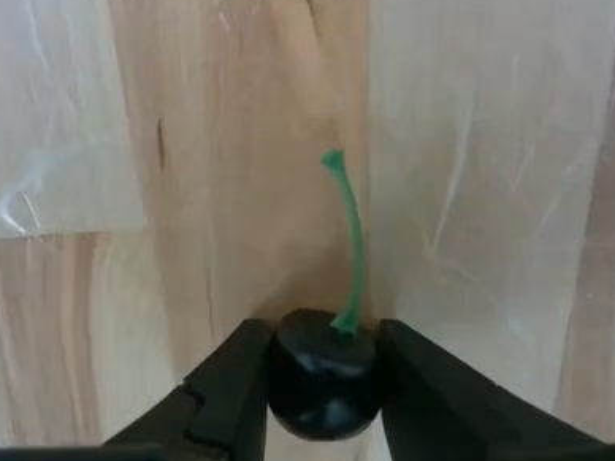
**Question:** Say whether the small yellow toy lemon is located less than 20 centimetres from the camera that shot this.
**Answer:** small yellow toy lemon not visible

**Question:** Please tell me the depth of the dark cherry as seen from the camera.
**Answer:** ~9.2 centimetres

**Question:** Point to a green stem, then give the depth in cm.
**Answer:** (x=357, y=246), 10.3 centimetres

